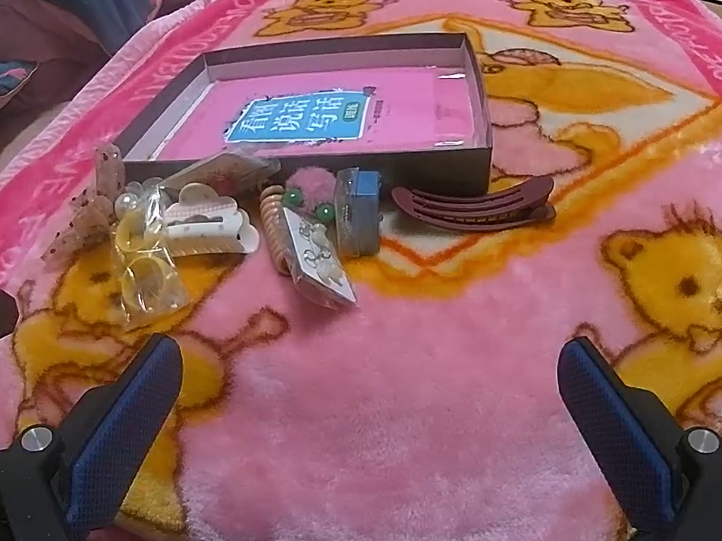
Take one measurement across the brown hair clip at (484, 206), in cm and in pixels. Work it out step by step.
Physical size ≈ 9.4 cm
Opposite edges: (403, 213), (549, 201)
Apparent size = √((549 − 403)² + (213 − 201)²) = 146 px
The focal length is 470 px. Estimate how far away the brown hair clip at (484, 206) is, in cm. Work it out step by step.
Depth = focal length × physical size / apparent size = 470 × 9.4 / 146 = 30.3 cm
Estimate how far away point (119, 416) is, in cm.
7.7
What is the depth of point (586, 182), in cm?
32.1
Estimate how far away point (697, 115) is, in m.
0.378
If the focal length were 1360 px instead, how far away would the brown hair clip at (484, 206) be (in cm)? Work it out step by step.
Depth = focal length × physical size / apparent size = 1360 × 9.4 / 146 = 87.6 cm
